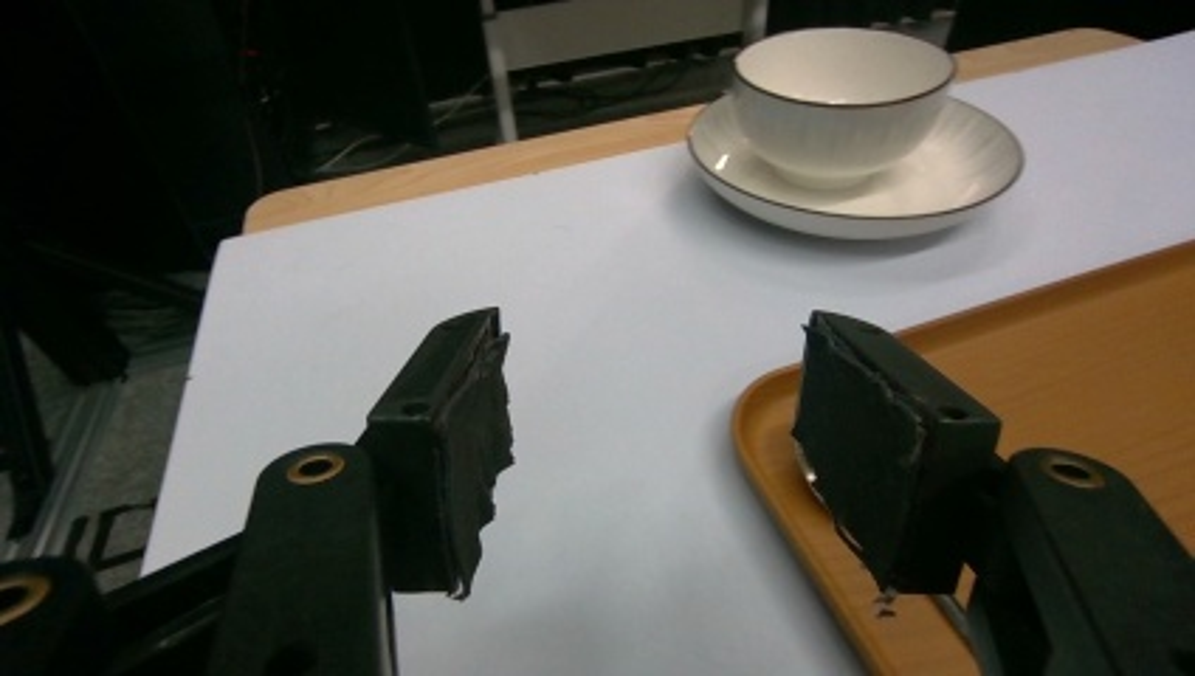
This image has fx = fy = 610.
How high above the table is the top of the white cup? It reaches 7.3 cm.
